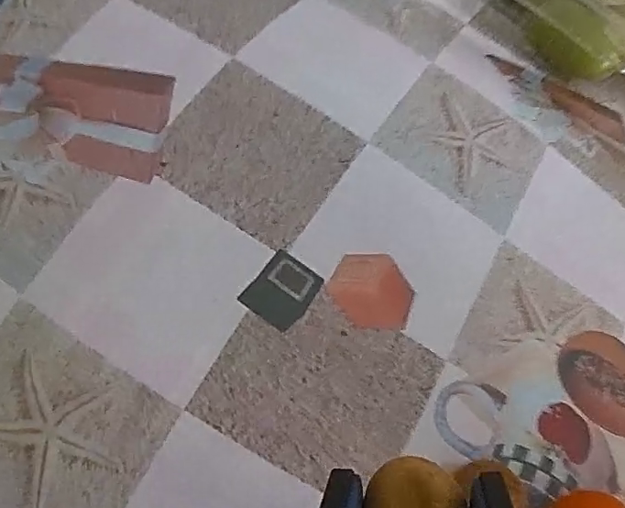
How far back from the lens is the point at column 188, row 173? 20.1 centimeters
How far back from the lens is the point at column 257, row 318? 18.2 centimeters
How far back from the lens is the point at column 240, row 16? 23.6 centimeters
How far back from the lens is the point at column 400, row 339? 19.1 centimeters
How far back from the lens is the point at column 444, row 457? 17.4 centimeters
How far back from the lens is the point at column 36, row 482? 14.3 centimeters
